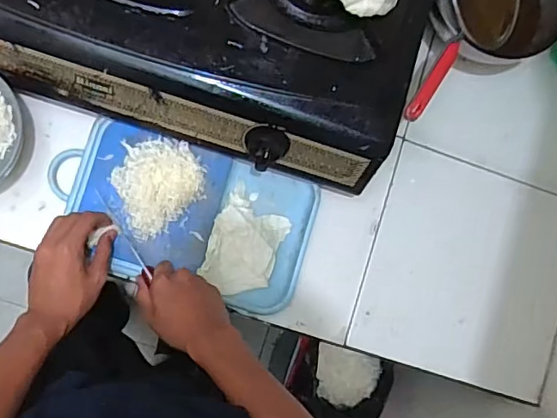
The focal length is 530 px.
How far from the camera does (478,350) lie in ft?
2.450

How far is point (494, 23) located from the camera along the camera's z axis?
0.753 m

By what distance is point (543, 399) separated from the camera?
0.760 meters

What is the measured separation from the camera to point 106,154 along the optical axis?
0.665 m

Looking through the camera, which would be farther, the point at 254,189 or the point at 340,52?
the point at 254,189

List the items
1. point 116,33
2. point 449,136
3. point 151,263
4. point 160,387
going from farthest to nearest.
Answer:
point 449,136, point 151,263, point 116,33, point 160,387

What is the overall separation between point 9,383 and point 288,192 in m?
0.412

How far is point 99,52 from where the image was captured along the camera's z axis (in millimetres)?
587

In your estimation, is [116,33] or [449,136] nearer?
[116,33]

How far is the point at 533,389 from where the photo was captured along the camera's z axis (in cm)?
77.7

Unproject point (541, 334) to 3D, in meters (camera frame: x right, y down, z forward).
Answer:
(0.383, 0.185, 0.794)

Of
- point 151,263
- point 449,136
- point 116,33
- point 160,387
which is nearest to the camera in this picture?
point 160,387

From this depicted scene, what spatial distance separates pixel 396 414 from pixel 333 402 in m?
0.157

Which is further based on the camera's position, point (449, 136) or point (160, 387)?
point (449, 136)

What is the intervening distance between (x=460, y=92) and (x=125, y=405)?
0.645 m

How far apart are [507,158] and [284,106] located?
1.211ft

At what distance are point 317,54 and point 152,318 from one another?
1.168ft

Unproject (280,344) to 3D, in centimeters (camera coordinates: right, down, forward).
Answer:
(0.4, 38.1, 146.7)

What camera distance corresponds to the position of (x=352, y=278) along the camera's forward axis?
73.7 cm

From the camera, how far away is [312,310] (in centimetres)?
72.0

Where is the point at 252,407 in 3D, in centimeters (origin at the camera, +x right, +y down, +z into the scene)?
(-2.5, 18.6, 48.6)

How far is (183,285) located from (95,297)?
10.1cm

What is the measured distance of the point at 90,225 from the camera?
602 mm
